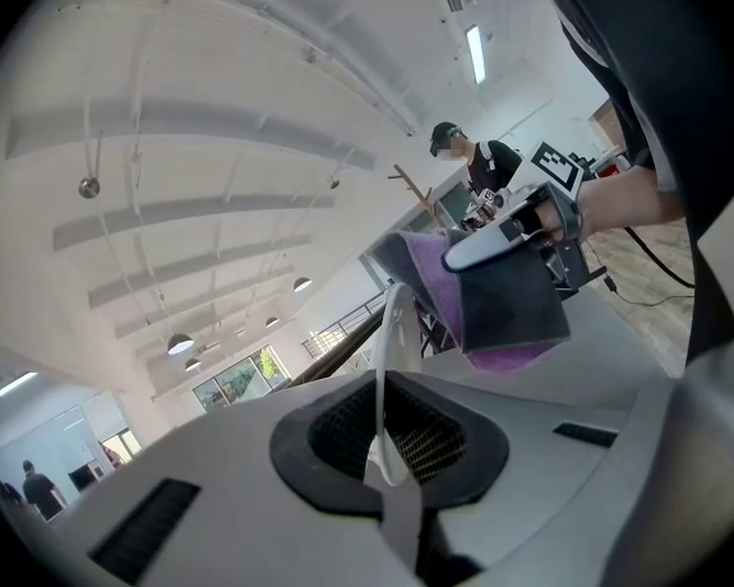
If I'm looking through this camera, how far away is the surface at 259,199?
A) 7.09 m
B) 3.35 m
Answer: B
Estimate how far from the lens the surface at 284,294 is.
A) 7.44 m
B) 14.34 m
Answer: A
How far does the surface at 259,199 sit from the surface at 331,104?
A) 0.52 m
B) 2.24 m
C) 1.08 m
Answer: B
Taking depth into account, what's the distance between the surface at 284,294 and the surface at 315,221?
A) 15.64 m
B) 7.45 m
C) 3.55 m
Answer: C
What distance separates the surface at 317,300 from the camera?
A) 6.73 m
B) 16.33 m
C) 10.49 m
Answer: A
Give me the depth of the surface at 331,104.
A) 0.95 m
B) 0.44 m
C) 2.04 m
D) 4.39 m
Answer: C
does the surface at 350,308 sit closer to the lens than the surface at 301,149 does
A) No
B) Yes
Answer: A
